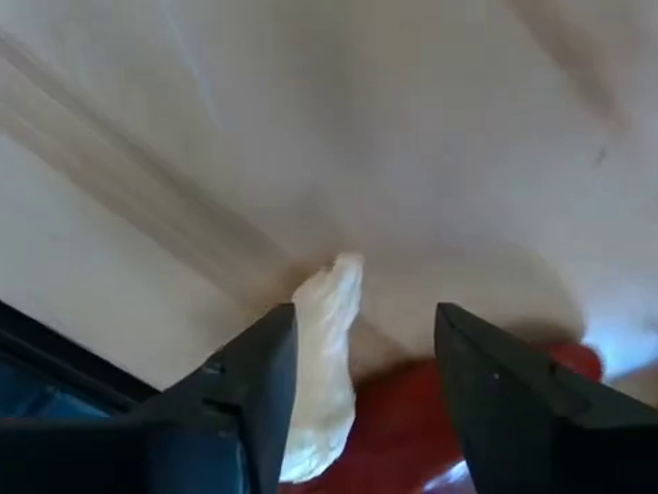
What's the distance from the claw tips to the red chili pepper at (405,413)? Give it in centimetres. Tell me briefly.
I'd put it at 4.2 cm.
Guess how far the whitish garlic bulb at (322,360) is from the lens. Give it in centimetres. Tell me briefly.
Maybe 11.6 cm.
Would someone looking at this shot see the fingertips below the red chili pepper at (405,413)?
No.
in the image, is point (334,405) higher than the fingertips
No.
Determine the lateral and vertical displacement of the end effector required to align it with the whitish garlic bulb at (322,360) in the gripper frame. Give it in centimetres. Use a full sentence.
Move 1.3 cm left and 1.3 cm down to align with the whitish garlic bulb at (322,360).
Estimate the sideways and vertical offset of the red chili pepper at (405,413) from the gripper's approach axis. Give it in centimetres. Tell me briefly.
Go 1.1 cm right and 3.9 cm down.
